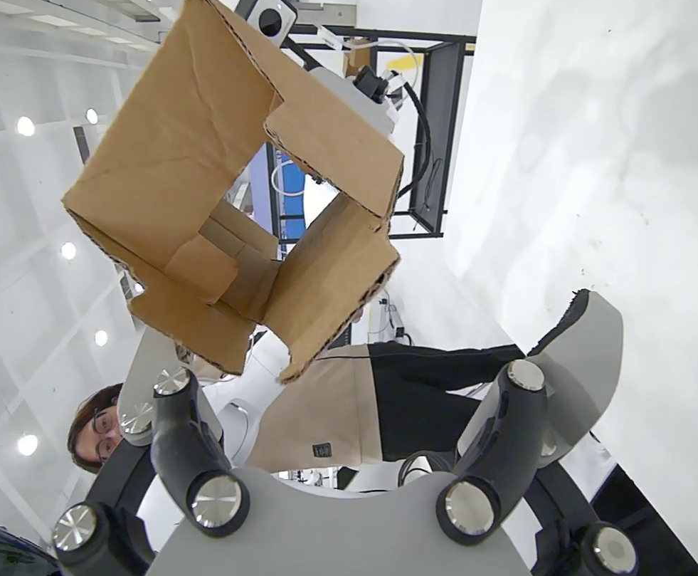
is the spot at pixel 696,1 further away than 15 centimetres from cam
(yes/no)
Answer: Yes.
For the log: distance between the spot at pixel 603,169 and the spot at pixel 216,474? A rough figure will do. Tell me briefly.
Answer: About 44 centimetres apart.
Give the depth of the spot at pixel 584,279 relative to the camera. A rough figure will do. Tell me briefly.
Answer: Roughly 39 centimetres from the viewpoint.
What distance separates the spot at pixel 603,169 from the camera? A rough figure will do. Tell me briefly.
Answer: Close to 34 centimetres.
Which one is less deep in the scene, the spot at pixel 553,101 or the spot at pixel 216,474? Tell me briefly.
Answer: The spot at pixel 216,474 is the nearer one.
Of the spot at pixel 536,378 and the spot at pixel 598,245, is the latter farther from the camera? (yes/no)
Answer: Yes.
